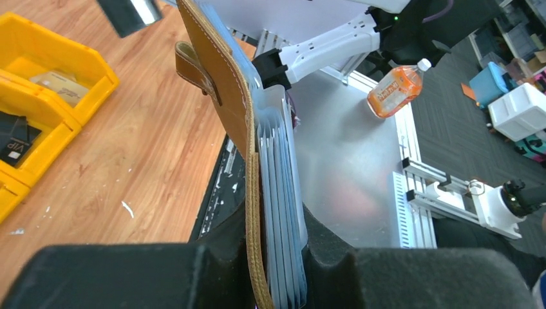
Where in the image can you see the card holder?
[222, 96]

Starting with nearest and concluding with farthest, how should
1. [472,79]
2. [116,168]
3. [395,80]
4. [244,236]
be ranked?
[244,236] < [116,168] < [395,80] < [472,79]

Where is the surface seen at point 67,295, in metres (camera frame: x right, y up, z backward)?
(-0.024, -0.015, -0.031)

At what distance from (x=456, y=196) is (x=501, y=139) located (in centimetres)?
322.2

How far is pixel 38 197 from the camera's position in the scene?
0.413 meters

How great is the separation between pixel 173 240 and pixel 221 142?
0.732ft

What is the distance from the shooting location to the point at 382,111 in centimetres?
86.0

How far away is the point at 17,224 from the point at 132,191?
0.151m

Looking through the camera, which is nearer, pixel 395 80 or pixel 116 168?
pixel 116 168

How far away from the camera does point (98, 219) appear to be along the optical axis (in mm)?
432

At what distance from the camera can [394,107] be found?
2.734ft

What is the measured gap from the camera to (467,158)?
2718mm

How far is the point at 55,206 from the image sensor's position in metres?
0.415

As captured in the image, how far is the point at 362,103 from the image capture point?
2.927 ft

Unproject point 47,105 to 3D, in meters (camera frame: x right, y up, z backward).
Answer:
(-0.347, 0.078, -0.413)

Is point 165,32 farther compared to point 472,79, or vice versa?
point 472,79

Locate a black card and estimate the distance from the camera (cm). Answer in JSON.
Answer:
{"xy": [13, 147], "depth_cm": 41.2}

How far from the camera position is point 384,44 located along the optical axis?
1.741 ft

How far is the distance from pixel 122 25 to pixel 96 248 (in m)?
0.275
